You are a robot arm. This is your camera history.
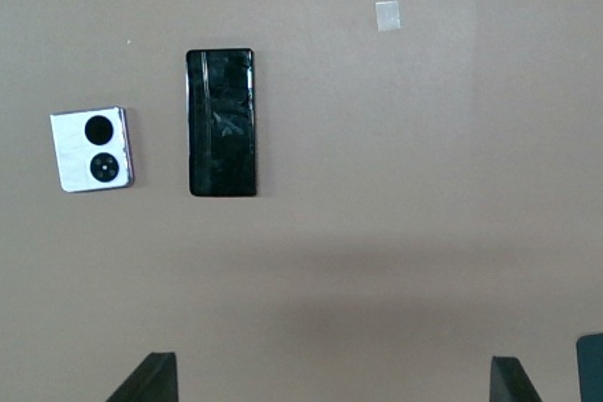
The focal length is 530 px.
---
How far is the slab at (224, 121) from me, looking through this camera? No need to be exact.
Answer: 57 centimeters.
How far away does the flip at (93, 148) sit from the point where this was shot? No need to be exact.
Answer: 56 centimeters.
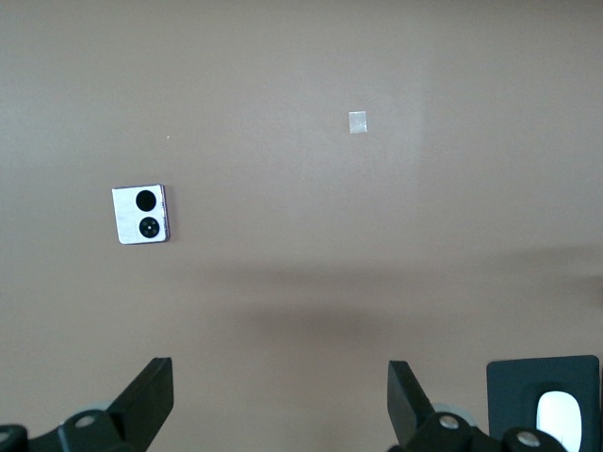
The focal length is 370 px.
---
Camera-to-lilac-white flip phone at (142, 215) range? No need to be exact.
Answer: 54 centimeters.
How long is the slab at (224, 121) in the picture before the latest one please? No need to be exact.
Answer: 16 centimeters.
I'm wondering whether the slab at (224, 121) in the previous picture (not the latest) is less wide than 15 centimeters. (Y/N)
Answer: Y.
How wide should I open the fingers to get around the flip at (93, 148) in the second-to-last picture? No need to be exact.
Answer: 8 centimeters.
